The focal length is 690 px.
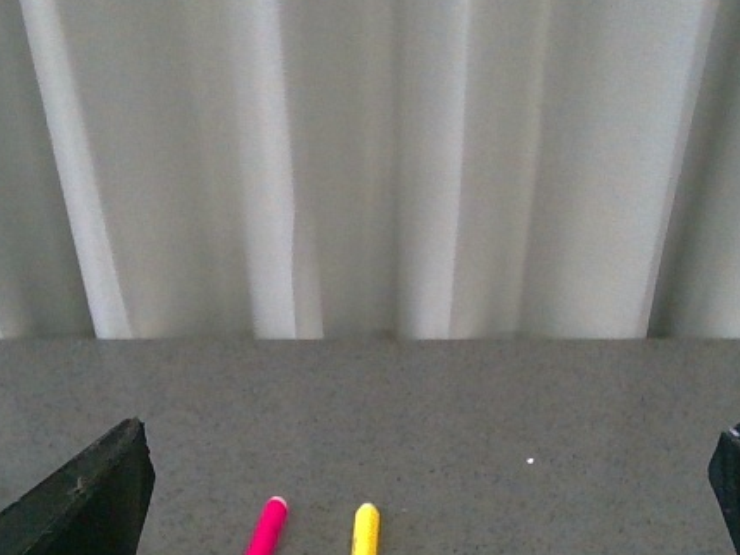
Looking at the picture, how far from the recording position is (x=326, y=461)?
19.73 inches

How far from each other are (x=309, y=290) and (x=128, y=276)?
0.540 ft

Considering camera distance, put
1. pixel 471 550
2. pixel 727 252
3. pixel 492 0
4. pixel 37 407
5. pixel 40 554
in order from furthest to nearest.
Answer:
pixel 727 252, pixel 37 407, pixel 492 0, pixel 471 550, pixel 40 554

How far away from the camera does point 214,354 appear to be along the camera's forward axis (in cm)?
63.0

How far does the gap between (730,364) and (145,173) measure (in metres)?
0.542

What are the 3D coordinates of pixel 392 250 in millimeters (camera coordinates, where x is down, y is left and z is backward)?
(-25, -21, -641)

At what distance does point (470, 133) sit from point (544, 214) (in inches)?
4.66

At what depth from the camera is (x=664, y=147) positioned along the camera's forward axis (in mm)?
551

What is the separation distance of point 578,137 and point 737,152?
135 mm

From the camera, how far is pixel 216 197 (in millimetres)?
621

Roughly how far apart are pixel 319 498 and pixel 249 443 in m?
0.081

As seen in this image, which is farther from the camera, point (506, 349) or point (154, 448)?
point (506, 349)

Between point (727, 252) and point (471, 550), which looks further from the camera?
point (727, 252)

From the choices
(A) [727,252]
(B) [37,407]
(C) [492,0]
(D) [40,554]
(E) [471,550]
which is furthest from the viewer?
(A) [727,252]

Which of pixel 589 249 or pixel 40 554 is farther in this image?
pixel 589 249

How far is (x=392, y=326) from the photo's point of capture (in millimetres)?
685

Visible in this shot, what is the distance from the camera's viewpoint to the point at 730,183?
0.592 m

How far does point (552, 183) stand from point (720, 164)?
0.466 feet

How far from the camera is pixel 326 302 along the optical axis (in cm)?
65.1

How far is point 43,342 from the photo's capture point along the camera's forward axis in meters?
0.646

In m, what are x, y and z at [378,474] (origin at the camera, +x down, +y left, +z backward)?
(0.141, -0.006, -0.488)

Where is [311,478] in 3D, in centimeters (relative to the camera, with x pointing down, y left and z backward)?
(14.3, 4.2, -48.7)

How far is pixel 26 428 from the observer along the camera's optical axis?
0.537 m
